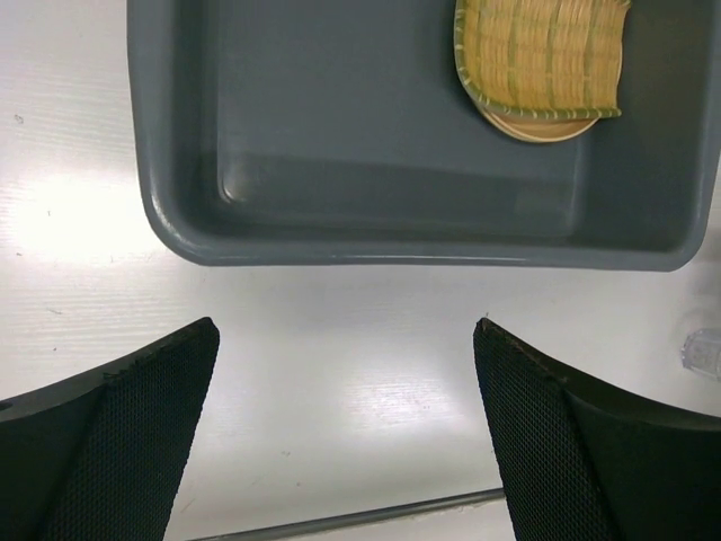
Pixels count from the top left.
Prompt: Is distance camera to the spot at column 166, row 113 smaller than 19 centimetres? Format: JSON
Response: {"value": false}

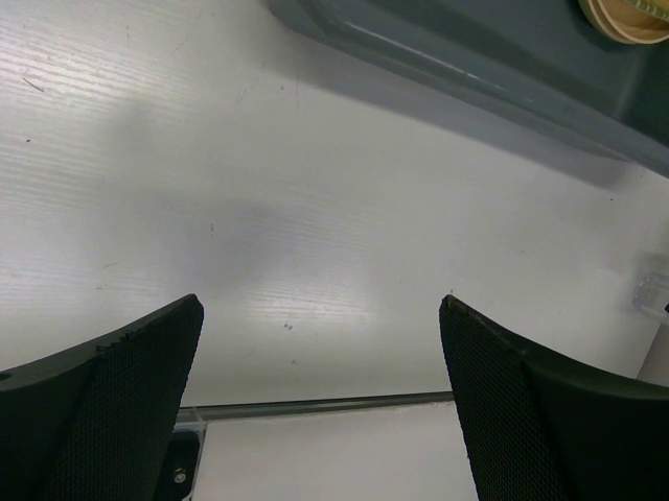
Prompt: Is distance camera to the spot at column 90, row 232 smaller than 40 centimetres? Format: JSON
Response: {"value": true}

